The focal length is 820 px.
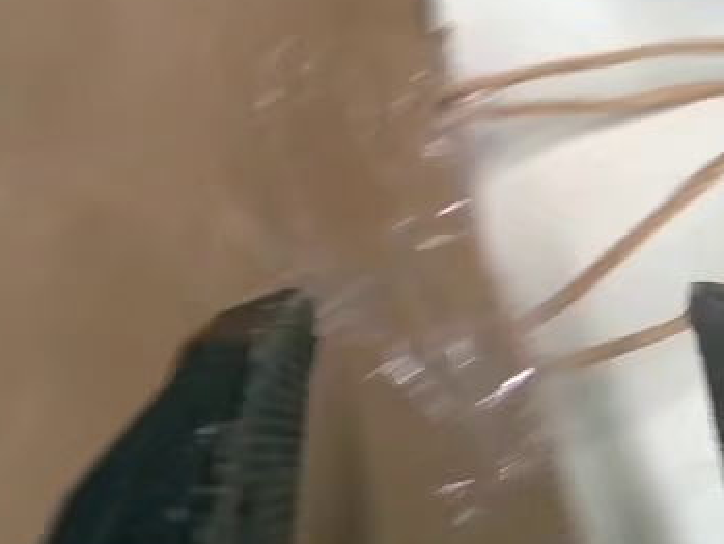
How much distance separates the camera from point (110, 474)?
72mm

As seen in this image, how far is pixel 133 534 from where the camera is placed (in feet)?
0.213

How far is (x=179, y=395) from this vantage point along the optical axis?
7.9 cm

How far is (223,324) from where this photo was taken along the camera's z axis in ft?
0.299

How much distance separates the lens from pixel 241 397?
0.075 m
